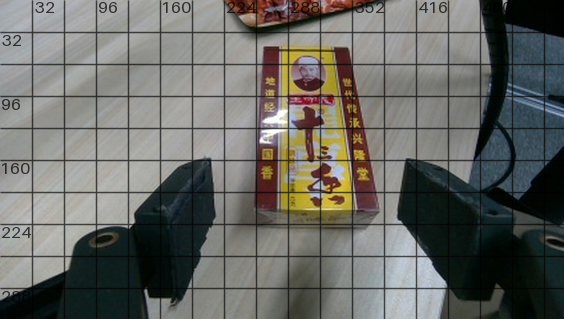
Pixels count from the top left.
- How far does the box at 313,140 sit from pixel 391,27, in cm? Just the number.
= 16.3
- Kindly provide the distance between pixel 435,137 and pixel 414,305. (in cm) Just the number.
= 10.5
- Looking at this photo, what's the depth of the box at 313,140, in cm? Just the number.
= 15.4
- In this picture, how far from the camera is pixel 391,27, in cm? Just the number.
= 25.0
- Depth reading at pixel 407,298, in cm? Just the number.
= 13.7
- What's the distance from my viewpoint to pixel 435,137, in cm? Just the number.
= 18.8
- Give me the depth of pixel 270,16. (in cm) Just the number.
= 24.2
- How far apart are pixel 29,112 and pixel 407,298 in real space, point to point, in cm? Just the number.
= 25.6
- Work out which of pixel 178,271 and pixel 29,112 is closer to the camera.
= pixel 178,271
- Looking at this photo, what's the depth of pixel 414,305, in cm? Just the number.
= 13.5
